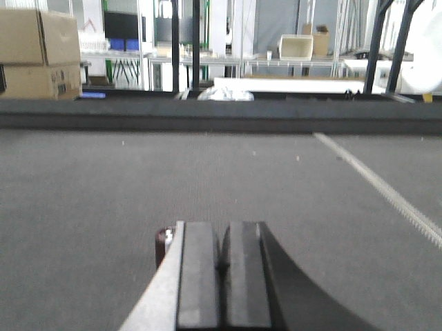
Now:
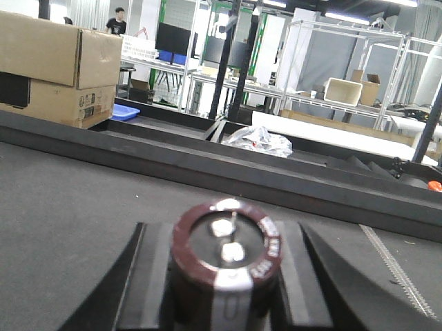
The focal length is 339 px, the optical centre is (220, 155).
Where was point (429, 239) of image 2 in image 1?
[371, 132]
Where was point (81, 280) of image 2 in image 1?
[95, 191]
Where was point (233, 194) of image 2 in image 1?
[205, 130]
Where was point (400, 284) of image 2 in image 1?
[345, 158]
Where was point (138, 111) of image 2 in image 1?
[104, 95]
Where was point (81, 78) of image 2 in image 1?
[48, 55]
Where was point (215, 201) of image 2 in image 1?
moved
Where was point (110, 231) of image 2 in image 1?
[108, 164]
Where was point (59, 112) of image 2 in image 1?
[36, 90]
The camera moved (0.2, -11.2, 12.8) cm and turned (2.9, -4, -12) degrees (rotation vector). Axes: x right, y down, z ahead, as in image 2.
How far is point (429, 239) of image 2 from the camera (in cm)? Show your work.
Match in image 1: (371, 132)
Lens distortion: small
Without the rotation = (371, 132) rotated by (-2.9, 4, 12) degrees = (400, 184)
Parallax in y = 184 - 239 = -55 px
Pixels from centre = 184 - 155 = 29 px
Depth = (focal length * move down - pixels from centre * move ahead) / parallax = (339 * (-11.2) - 29 * 12.8) / (-55) = (-3796.8 - 371.2) / (-55) = -4168 / (-55) = 75.8 cm
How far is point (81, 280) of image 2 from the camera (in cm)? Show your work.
Match in image 1: (95, 191)
Lens distortion: small
Without the rotation = (95, 191) rotated by (-2.9, 4, 12) degrees = (114, 183)
Parallax in y = 183 - 280 = -97 px
Pixels from centre = 183 - 155 = 28 px
Depth = (focal length * move down - pixels from centre * move ahead) / parallax = (339 * (-11.2) - 28 * 12.8) / (-97) = (-3796.8 - 358.4) / (-97) = -4155.2 / (-97) = 42.8 cm
